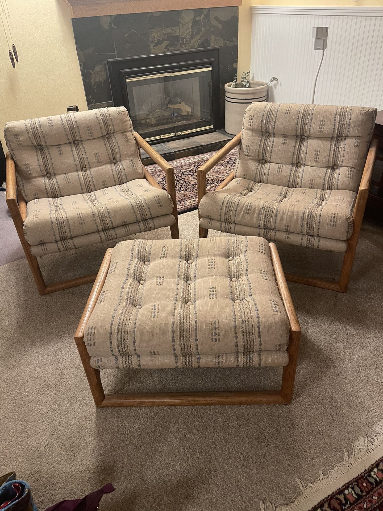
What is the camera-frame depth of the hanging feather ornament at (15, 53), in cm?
322.9
